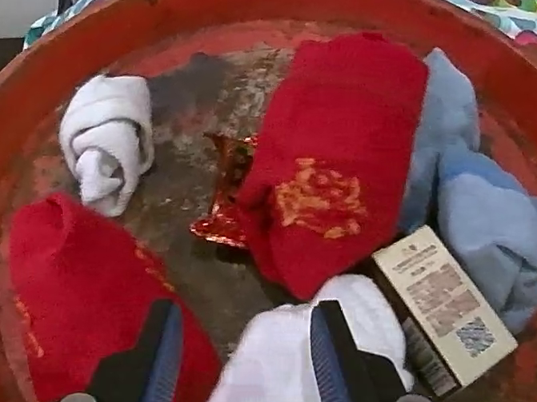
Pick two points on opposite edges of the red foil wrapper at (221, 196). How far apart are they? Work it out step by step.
True size ≈ 5.0 cm
Opposite edges: (217, 244), (228, 135)
Size in pixels = √((228 − 217)² + (244 − 135)²) = 110 px
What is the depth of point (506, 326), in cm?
16.9
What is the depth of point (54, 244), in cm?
14.7
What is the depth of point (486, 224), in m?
0.168
